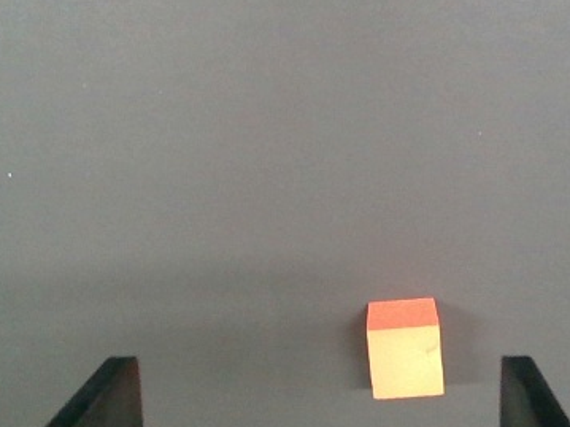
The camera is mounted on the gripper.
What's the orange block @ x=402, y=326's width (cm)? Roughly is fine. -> 6 cm
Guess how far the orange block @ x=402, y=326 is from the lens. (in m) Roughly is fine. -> 0.52 m
